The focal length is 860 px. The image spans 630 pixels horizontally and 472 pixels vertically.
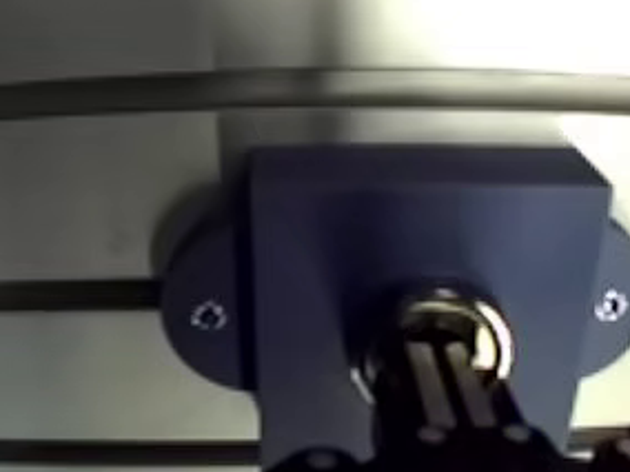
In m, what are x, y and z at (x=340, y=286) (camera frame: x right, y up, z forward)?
(0.005, -0.010, 0.175)

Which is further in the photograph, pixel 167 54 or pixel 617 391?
pixel 617 391

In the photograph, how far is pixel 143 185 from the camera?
0.625 feet

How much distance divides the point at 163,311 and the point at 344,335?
4.4cm

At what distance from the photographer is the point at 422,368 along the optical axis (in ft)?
0.531

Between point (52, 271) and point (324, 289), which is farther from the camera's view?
point (52, 271)

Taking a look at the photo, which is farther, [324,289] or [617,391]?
[617,391]

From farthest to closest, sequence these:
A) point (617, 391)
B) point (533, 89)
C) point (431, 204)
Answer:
point (617, 391) → point (533, 89) → point (431, 204)

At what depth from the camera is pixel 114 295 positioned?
0.208 meters

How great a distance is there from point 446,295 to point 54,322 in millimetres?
98

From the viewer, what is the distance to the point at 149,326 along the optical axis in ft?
0.679

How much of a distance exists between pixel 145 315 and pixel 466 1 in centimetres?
10.6

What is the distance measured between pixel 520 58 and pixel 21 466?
171mm

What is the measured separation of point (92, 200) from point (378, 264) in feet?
0.223

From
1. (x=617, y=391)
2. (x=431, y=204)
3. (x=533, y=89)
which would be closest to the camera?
(x=431, y=204)

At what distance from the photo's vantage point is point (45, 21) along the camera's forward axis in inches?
6.81

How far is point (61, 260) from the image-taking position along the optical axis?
7.77 inches

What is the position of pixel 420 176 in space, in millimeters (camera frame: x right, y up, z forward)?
(21, 12, 172)

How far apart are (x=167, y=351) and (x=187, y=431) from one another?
26 millimetres

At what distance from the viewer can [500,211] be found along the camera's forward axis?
17.0cm

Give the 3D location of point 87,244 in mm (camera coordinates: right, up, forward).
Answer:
(-53, -2, 196)

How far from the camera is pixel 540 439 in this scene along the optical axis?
134 millimetres

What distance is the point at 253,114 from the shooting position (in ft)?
0.606
